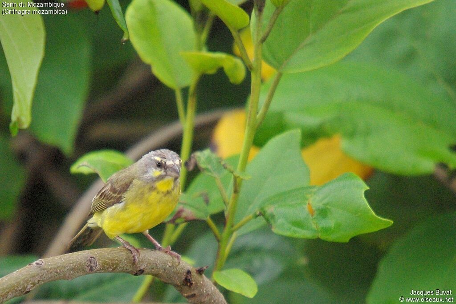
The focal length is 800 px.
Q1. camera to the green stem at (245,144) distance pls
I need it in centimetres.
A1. 53.8 centimetres from the camera.

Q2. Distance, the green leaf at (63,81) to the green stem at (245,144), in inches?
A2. Approximately 13.6 inches.

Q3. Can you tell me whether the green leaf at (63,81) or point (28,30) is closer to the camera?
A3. Point (28,30), by the look of it.

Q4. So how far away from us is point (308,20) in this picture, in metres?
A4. Approximately 0.540 metres.

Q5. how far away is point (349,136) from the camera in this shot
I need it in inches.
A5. 25.3 inches from the camera.

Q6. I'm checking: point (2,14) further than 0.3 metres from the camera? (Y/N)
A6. Y

